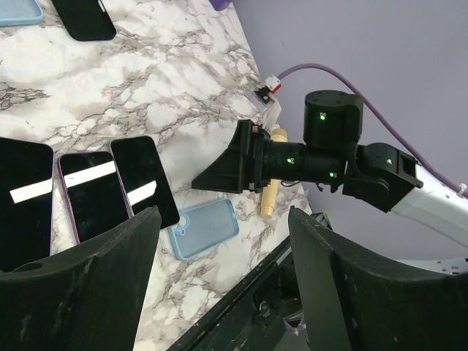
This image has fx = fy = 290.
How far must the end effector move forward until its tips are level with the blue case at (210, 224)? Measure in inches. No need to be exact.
Around 7 inches.
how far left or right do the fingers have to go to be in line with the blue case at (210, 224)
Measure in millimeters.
40 millimeters to the left.
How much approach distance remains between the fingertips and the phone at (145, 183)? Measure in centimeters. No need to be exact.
Around 19 centimeters.
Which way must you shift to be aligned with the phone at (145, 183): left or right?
Left.
